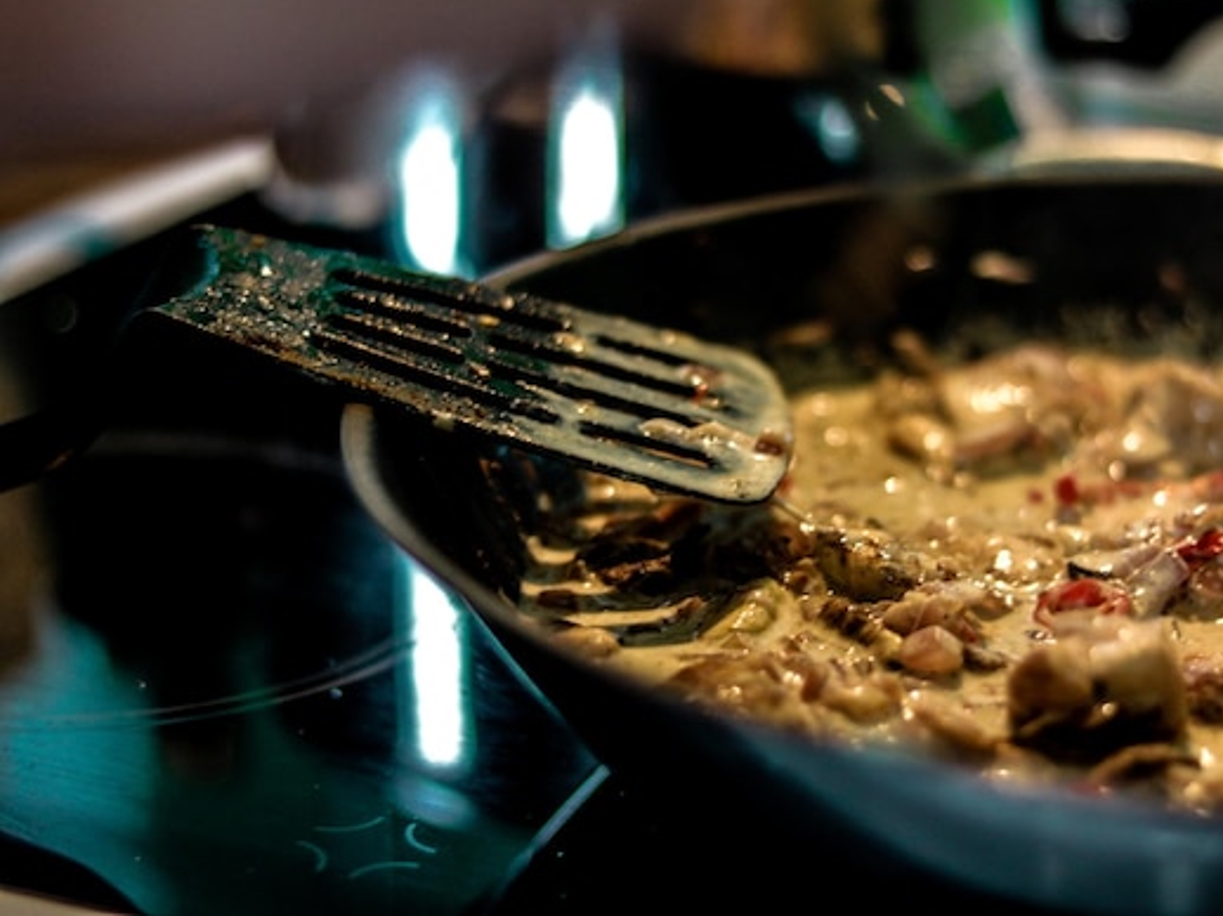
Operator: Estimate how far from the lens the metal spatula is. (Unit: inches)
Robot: 16.9 inches
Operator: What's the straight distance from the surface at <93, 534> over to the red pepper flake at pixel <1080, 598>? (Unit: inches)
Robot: 7.3 inches
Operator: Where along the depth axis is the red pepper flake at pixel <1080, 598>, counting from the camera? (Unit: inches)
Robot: 17.1 inches
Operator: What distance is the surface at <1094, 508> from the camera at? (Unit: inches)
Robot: 19.1 inches
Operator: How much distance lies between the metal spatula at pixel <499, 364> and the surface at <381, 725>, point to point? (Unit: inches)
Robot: 2.4 inches
